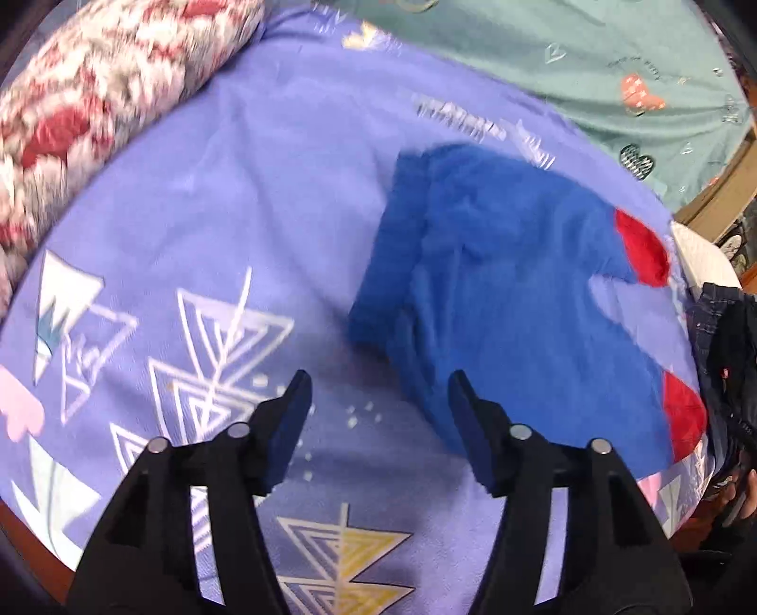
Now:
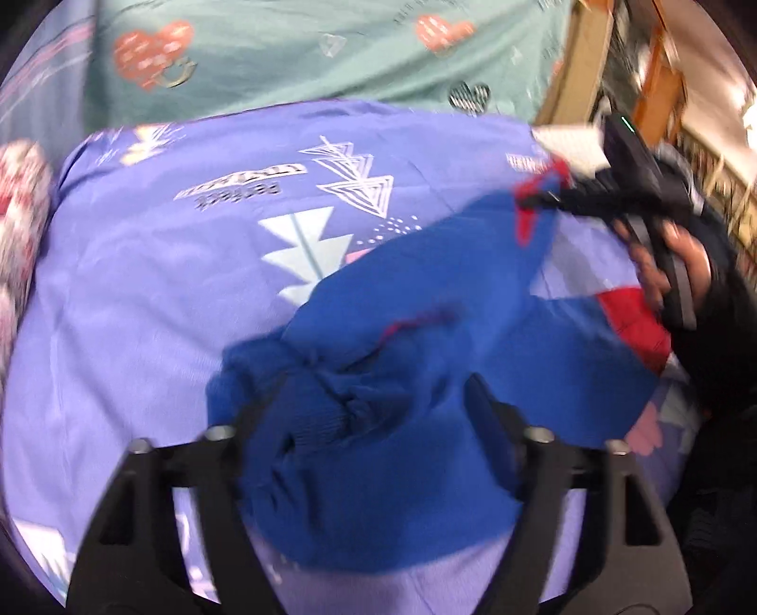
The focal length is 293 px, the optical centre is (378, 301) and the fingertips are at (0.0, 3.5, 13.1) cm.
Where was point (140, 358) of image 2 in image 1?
[317, 181]
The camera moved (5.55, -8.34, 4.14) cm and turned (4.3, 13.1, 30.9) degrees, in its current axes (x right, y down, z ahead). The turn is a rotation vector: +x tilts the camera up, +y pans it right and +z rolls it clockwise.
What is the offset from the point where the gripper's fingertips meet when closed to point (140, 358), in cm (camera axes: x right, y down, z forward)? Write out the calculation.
Match in image 1: (317, 181)
Lens distortion: too large to triangulate
Estimated depth: about 18.5 cm
Right of the camera: about -20.5 cm
Down from the camera: about 4.9 cm
From the fingertips = (right, down, depth) - fingertips = (-20.5, 4.9, 18.5) - (0.0, 3.5, 13.1) = (-20.5, 1.4, 5.4) cm
If I closed now, would that point be between the fingertips? no
